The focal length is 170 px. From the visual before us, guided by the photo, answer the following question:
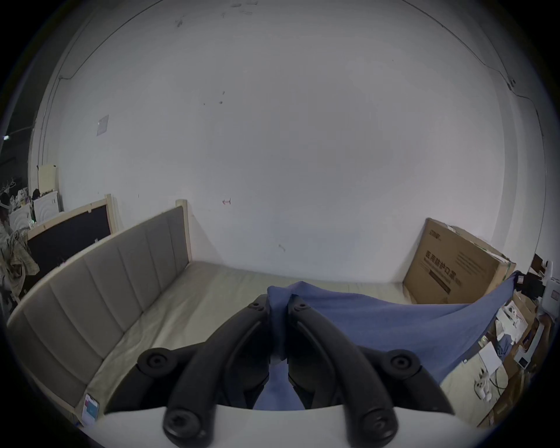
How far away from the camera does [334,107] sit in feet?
2.21

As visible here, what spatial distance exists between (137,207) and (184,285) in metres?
0.73

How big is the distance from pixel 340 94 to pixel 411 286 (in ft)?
4.17

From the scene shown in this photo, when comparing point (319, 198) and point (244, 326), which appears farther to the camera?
point (319, 198)

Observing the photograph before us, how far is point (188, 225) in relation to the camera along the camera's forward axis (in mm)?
935

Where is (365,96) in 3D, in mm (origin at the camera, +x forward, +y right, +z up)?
(630, 451, 680)

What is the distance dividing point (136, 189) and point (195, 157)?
1.871 ft

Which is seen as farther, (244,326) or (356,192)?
(356,192)

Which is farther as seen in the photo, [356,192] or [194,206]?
[194,206]

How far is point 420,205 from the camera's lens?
79.7 centimetres

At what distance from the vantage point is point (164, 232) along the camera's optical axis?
684mm

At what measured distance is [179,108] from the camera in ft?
2.30

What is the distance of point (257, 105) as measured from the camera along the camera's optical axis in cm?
69.8

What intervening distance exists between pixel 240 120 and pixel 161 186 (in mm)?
640

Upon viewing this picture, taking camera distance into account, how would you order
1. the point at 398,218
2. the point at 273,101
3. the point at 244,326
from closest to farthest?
the point at 244,326, the point at 273,101, the point at 398,218

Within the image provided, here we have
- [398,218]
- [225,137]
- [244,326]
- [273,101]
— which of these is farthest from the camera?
[398,218]

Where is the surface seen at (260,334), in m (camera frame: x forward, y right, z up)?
(0.075, -0.011, -0.058)

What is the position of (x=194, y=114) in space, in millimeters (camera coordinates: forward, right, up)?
(718, -483, 620)

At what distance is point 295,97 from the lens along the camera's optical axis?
0.67 meters

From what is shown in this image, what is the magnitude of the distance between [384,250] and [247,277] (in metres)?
0.85

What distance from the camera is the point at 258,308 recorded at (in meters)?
0.09

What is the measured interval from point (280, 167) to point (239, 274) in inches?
25.04

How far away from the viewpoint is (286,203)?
0.86m
